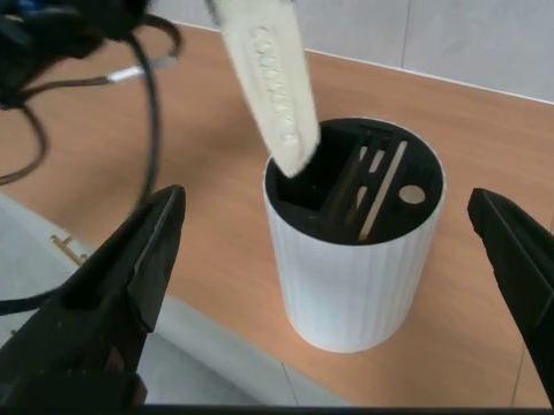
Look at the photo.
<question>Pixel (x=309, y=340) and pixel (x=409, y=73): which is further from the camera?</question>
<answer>Pixel (x=409, y=73).</answer>
